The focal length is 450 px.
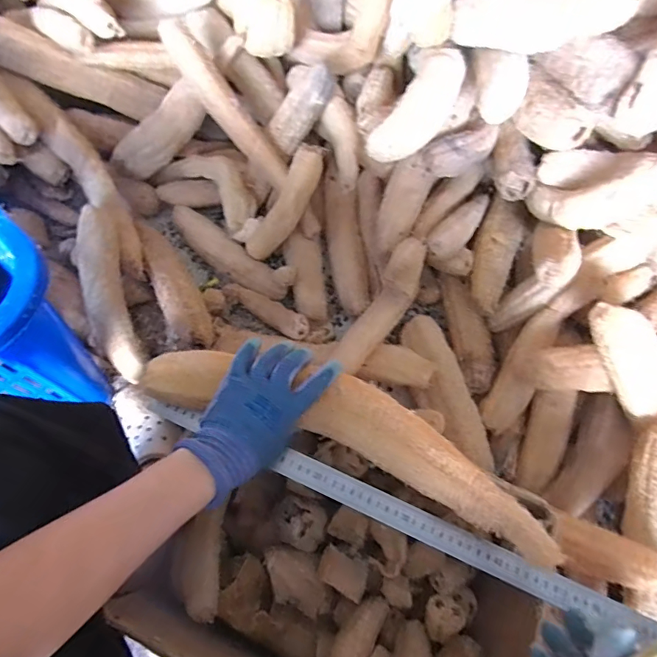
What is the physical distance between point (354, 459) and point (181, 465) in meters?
0.26

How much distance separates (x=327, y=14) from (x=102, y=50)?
0.47m

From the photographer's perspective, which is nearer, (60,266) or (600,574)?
(600,574)

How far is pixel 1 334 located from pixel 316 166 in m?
0.56

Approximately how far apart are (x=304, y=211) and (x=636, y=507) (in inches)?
28.15

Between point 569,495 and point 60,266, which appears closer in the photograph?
point 569,495

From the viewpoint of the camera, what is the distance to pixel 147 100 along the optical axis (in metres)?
0.99

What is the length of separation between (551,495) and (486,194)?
0.59 metres

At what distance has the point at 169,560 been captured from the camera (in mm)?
562

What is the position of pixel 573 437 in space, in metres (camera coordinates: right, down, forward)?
(0.415, 0.185, 0.769)

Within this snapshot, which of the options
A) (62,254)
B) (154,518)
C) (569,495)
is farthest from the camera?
(62,254)

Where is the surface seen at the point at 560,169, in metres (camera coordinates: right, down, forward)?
(0.382, -0.262, 0.747)

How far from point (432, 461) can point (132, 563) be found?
267mm

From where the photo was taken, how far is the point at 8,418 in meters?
0.37

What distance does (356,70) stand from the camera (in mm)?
944

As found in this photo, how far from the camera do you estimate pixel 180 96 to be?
0.86 metres

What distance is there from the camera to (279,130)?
0.89 m

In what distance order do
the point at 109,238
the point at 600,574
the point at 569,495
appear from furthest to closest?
1. the point at 109,238
2. the point at 569,495
3. the point at 600,574

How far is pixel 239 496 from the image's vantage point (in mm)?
615

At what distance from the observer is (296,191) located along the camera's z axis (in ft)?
2.72

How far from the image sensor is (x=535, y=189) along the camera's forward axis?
0.78m

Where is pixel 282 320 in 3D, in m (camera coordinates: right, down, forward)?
(-0.087, -0.016, 0.855)
